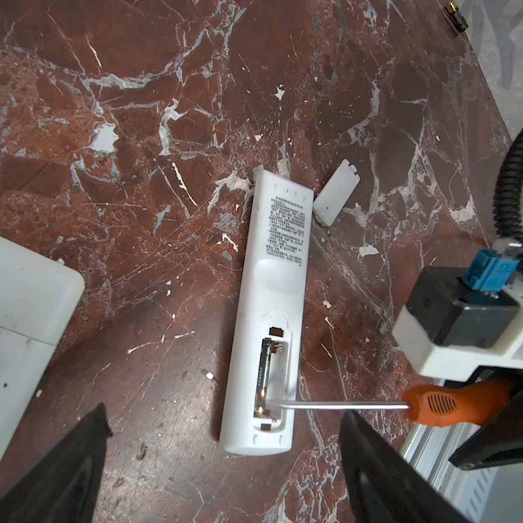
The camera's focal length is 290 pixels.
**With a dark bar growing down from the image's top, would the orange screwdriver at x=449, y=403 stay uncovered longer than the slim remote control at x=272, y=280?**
yes

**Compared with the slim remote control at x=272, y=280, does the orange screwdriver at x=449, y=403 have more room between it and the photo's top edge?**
yes

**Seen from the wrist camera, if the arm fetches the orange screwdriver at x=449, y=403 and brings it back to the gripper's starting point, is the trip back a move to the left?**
yes

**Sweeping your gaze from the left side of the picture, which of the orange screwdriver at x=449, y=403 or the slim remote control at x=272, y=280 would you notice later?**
the orange screwdriver

